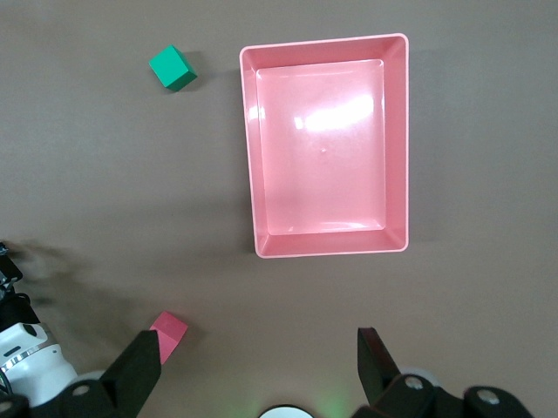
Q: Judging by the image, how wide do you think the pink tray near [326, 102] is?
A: 24.4 centimetres.
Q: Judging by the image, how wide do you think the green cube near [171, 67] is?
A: 5.5 centimetres.
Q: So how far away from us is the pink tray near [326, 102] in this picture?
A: 58.2 centimetres.
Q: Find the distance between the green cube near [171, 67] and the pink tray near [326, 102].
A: 26.1 centimetres.
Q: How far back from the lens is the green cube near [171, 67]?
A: 53.6 centimetres.
